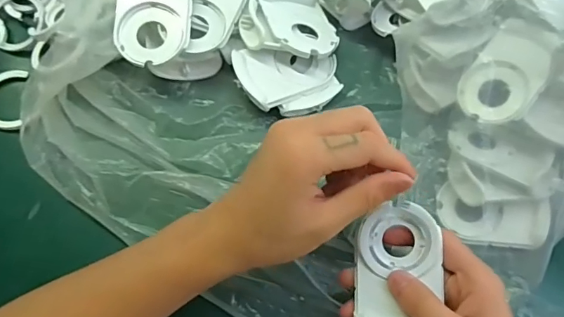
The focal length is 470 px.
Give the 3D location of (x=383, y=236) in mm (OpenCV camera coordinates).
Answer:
(69, 53, 305)

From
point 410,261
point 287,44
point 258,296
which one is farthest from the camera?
point 287,44

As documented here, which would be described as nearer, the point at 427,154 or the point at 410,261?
the point at 410,261

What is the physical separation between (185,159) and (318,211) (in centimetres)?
15.5

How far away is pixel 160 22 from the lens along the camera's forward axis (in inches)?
15.17

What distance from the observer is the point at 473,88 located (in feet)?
1.172

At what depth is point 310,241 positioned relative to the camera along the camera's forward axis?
10.46 inches

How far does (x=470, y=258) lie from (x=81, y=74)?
31.8cm

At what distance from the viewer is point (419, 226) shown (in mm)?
297

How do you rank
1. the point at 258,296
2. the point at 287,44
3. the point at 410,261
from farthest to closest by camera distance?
the point at 287,44
the point at 258,296
the point at 410,261

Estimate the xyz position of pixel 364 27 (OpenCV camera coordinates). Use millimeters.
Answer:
(77, -119, 426)

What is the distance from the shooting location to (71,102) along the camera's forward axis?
1.295ft

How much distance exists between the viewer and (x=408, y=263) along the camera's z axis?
29.6 centimetres

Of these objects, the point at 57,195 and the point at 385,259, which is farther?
the point at 57,195

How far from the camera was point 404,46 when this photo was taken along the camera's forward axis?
0.363 meters

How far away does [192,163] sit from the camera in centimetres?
37.8

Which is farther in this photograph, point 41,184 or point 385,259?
point 41,184

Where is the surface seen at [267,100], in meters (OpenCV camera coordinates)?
(-0.009, -0.045, 0.373)

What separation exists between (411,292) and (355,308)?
0.040 metres

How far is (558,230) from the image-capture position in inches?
13.18

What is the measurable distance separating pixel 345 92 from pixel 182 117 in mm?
137

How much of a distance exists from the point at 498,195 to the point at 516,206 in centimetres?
3.6

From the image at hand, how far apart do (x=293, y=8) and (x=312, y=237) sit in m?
0.229
